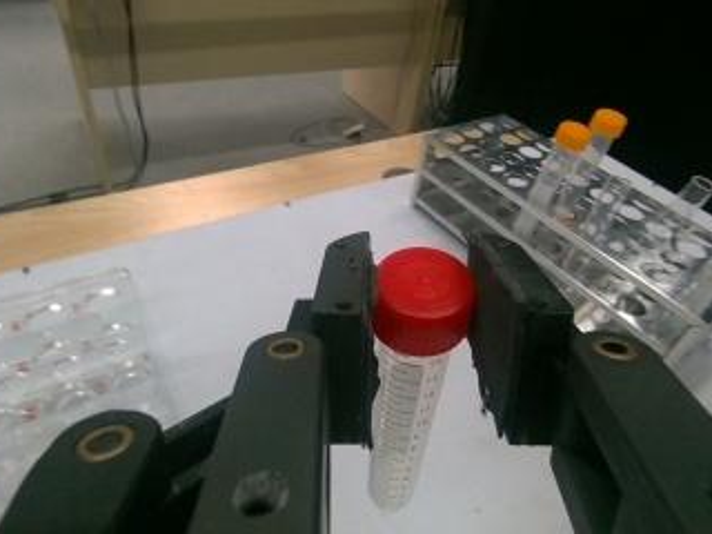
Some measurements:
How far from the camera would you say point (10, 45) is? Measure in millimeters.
About 2367 mm.
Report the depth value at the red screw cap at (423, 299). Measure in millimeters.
About 83 mm.
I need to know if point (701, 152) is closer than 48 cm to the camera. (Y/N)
N.
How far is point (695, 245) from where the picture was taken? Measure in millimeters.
About 315 mm.
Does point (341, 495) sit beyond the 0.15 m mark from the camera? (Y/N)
Y.
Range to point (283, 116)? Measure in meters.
About 2.108 m.
